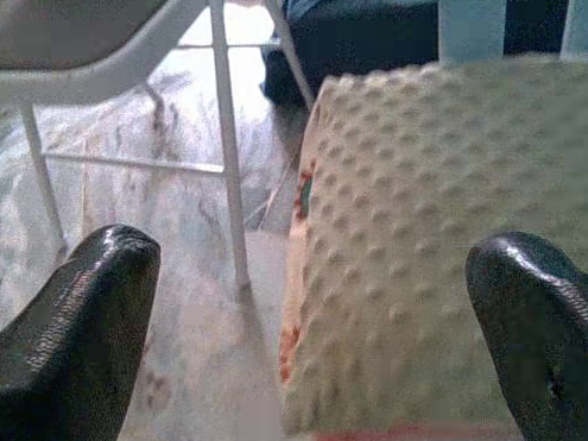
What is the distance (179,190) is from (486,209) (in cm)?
76.0

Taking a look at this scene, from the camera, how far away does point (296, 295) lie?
306 mm

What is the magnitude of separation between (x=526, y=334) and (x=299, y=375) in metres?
0.20

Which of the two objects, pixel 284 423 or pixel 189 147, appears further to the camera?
pixel 189 147

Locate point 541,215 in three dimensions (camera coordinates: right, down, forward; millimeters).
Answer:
(133, -2, 262)

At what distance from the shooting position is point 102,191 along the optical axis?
1001mm

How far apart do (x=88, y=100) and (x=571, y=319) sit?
540 millimetres

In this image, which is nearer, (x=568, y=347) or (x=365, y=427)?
(x=568, y=347)

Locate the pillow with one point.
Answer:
(459, 252)

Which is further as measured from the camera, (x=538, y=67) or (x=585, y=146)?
(x=538, y=67)

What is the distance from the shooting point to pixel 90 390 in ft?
0.22

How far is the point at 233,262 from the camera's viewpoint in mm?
833

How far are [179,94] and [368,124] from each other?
2.887ft

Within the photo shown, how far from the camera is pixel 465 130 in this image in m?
0.32

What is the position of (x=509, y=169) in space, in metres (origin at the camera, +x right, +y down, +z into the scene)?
(0.126, -0.030, 0.286)

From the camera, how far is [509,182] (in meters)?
0.28

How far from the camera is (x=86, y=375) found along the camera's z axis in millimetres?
65

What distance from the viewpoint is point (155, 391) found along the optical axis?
2.387ft
